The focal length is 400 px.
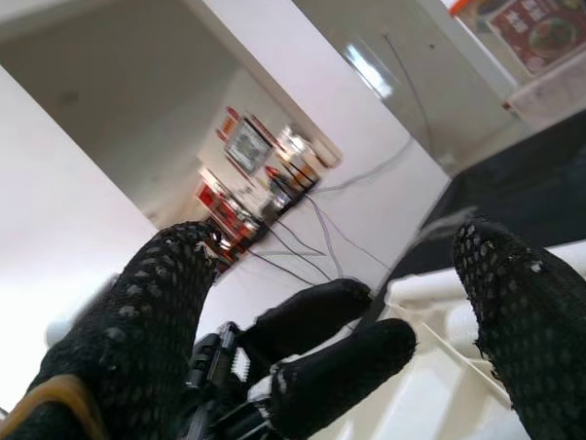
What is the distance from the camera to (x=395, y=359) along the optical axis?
0.135 metres

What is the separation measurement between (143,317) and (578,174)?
0.560m

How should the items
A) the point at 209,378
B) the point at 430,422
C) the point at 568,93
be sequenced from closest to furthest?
the point at 209,378 → the point at 430,422 → the point at 568,93

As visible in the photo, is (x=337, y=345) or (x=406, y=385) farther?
(x=406, y=385)

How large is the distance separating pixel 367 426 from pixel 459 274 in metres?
0.345

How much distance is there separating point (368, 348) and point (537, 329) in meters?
0.072

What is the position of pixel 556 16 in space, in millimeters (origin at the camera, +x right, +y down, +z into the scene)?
(589, -456, 861)

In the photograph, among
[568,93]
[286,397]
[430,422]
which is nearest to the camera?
[286,397]

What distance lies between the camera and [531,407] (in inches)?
2.82

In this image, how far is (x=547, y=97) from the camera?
948 mm

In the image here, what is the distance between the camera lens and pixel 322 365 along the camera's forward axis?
13.3cm

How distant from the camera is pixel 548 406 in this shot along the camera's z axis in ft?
0.221

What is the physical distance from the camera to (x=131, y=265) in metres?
0.074

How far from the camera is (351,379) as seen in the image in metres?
0.131

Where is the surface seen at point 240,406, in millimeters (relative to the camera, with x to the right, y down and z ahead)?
(-22, 80, 170)

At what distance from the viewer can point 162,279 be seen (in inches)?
2.90

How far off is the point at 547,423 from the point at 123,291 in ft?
0.251

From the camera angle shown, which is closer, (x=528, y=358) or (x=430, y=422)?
(x=528, y=358)

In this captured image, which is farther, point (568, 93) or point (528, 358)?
point (568, 93)

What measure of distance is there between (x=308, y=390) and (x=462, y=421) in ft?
0.771

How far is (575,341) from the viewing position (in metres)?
0.061

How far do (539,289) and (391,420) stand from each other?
358mm

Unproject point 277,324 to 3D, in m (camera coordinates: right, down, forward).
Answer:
(-0.008, 0.053, 0.201)
